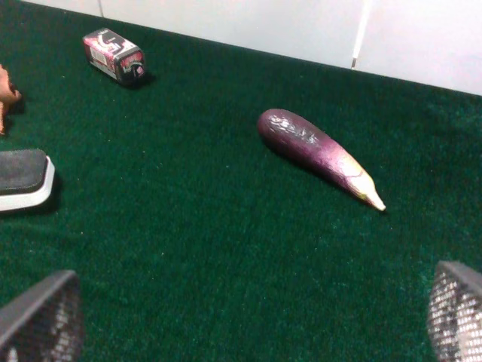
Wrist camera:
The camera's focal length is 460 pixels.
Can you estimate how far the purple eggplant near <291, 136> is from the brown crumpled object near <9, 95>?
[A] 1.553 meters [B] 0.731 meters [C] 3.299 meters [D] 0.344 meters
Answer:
[D] 0.344 meters
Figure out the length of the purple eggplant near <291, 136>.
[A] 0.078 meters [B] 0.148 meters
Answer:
[B] 0.148 meters
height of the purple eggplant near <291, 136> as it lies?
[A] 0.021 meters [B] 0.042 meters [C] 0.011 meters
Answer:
[B] 0.042 meters
